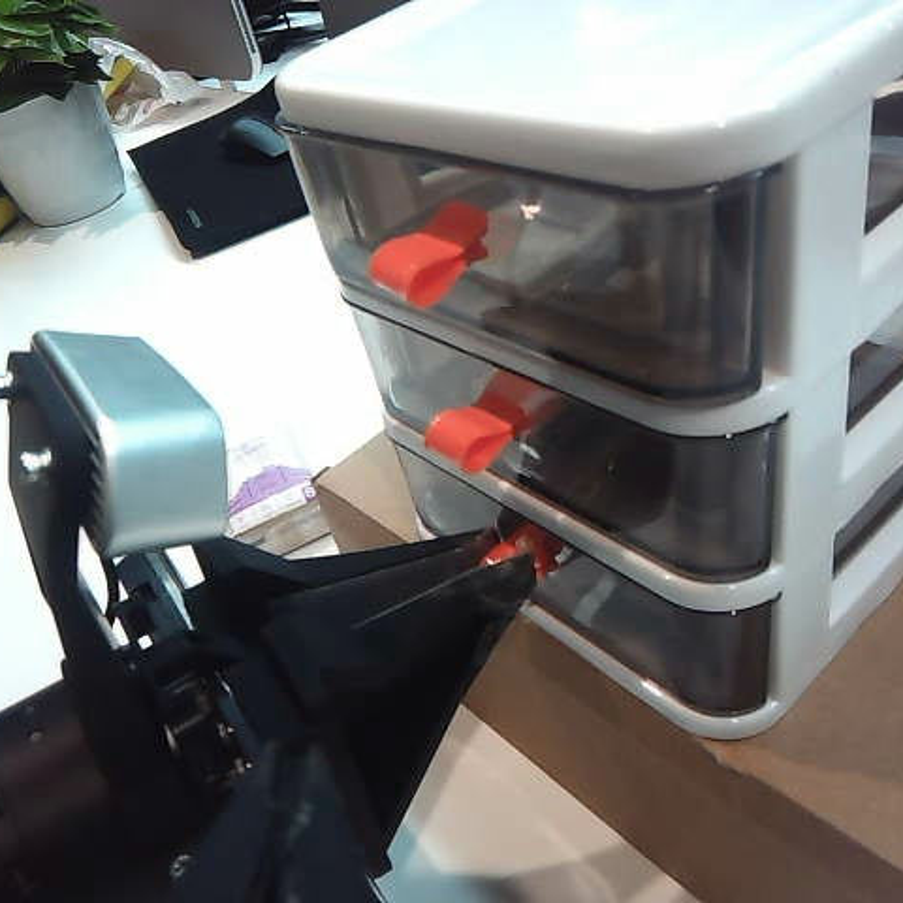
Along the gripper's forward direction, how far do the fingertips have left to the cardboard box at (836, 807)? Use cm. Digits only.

7

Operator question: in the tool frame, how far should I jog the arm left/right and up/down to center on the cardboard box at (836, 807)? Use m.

right by 0.11 and down by 0.09

